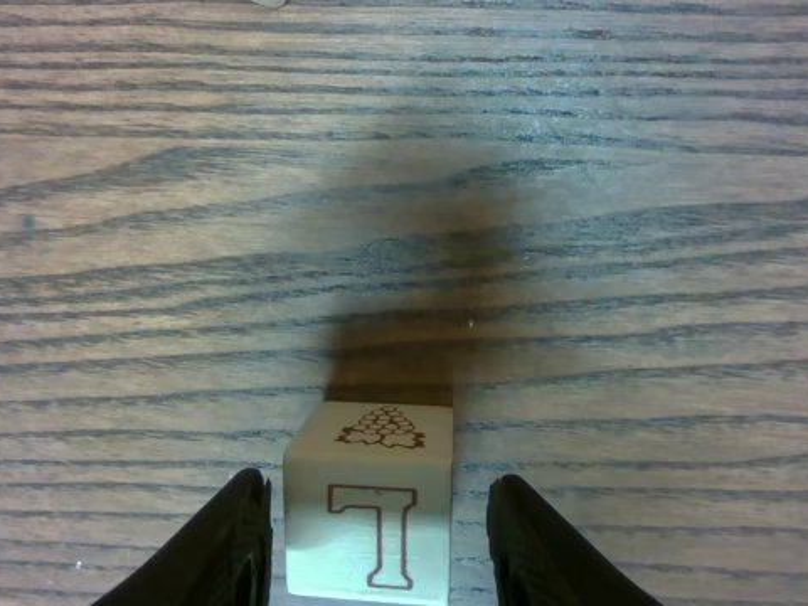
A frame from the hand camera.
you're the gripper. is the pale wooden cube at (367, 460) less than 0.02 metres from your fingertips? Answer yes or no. yes
